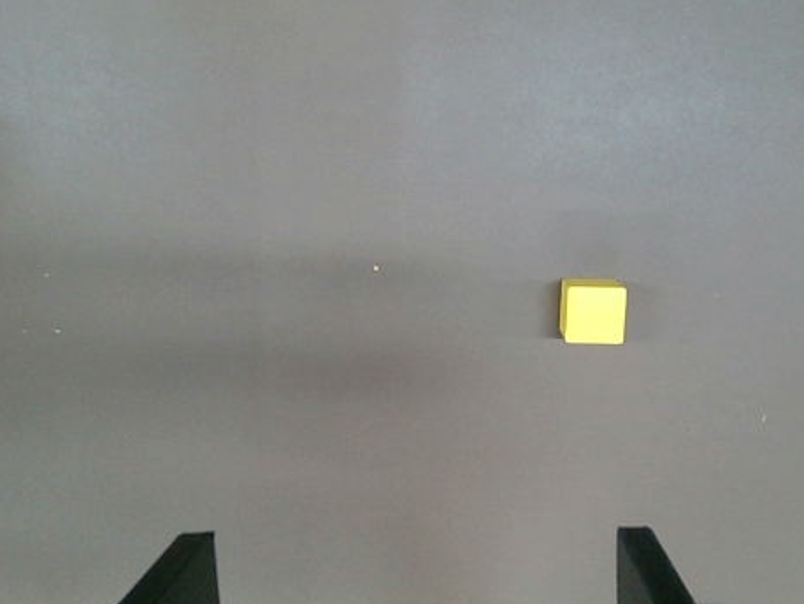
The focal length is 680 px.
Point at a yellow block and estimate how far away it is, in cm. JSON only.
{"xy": [594, 311], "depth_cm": 57.5}
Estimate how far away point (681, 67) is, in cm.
58.0
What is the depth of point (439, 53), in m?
0.59
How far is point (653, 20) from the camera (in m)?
0.57
